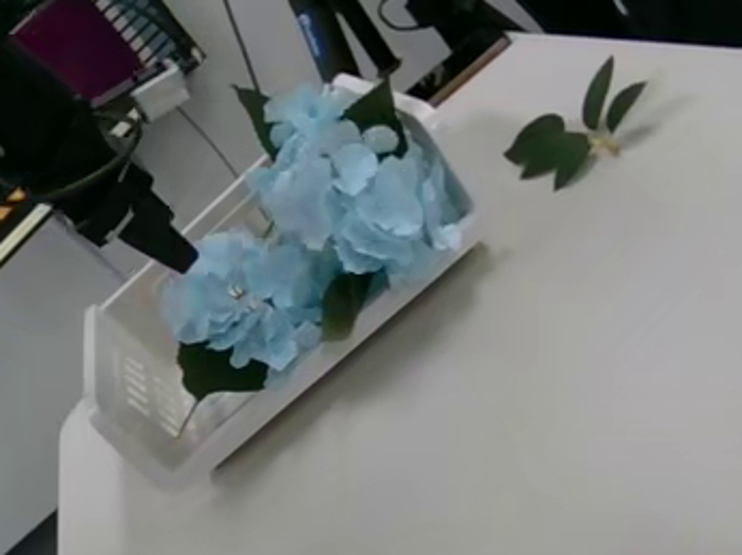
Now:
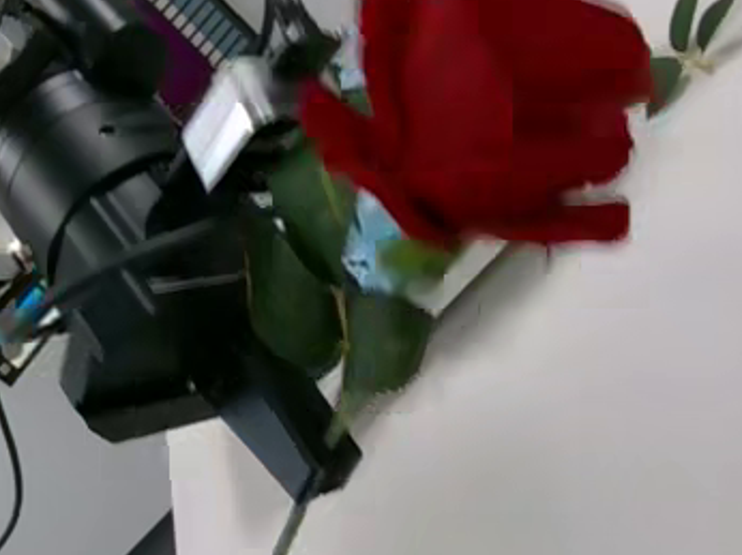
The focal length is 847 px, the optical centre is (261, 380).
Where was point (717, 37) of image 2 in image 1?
[626, 121]
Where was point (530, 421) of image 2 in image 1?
[420, 480]
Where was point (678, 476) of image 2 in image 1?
out of view
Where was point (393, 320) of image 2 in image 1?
moved
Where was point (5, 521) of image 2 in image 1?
out of view
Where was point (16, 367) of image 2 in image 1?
out of view
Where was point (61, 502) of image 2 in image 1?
out of view
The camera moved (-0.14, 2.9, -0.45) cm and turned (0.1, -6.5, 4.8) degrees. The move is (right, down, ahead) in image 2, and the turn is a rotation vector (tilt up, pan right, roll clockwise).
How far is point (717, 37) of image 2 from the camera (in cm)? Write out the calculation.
Match in image 1: (626, 121)
Lens distortion: small
Without the rotation = (626, 121) rotated by (-0.1, 6.5, -4.8) degrees = (721, 73)
Parallax in y = 73 − 37 = 36 px
Pixels from centre = 73 − 380 = -307 px
Depth = (focal length × move down − pixels from centre × move ahead) / parallax = (847 × 2.9 − (-307) × (-0.45)) / 36 = (2456.3 − 138.15) / 36 = 2318.15 / 36 = 64.4 cm
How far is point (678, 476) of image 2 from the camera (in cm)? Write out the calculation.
Match in image 1: out of view, so can't triangulate
Depth ≈ 42.0 cm
